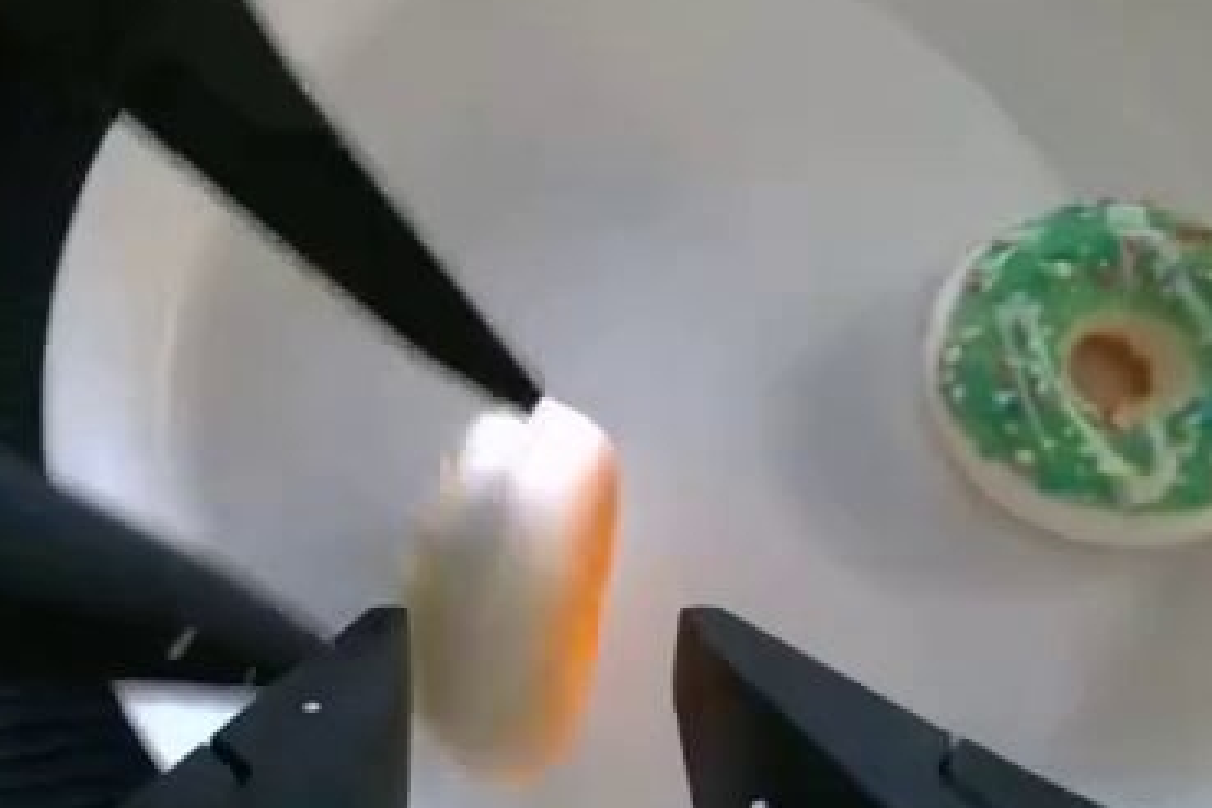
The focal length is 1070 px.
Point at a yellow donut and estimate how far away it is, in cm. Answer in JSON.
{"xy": [517, 583], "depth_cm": 12.1}
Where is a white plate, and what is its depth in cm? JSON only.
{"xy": [770, 70], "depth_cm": 18.2}
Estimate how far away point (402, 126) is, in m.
0.19
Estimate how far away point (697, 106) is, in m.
0.18
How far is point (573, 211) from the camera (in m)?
0.18
